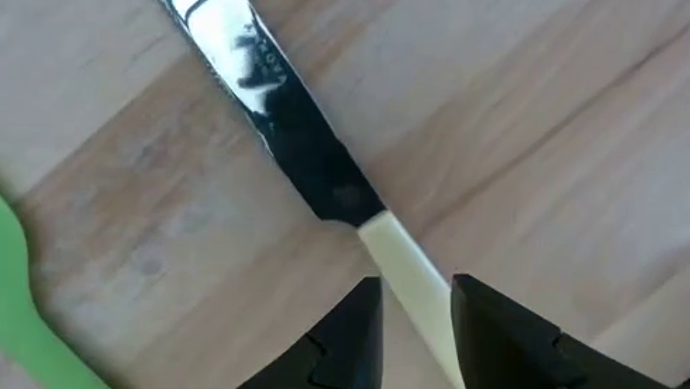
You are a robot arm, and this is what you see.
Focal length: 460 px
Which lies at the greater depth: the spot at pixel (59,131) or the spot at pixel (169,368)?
The spot at pixel (169,368) is further away.

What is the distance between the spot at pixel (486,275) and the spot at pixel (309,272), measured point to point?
I'd say 5.3 centimeters.

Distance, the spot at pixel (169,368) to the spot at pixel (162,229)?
~4.1 centimeters

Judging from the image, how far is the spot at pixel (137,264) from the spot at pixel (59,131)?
3.6 centimeters

